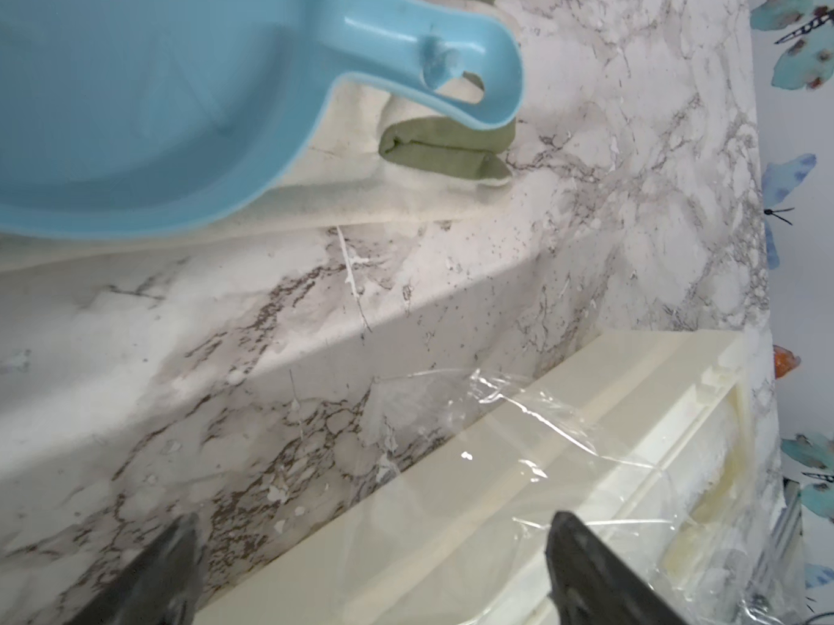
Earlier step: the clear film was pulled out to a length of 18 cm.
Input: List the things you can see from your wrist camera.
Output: Handled pan-like item, folded cloth, marbled surface, cream plastic-wrap dispenser, clear film, butterfly pictures, gripper fingers
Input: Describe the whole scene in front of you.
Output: A marble-patterned surface holds a smooth handled item resting on a folded pale cloth with a green part. Nearer my gripper fingers is a long cream-coloured case with clear plastic film coming from it. Along the right side is a pale area decorated with colourful butterflies.
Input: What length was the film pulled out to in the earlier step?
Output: 18 cm
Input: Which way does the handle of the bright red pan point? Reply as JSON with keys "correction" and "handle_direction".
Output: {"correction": "the pan-like item is light blue, not bright red", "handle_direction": "right"}
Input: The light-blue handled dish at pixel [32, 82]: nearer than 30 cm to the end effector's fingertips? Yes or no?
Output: yes
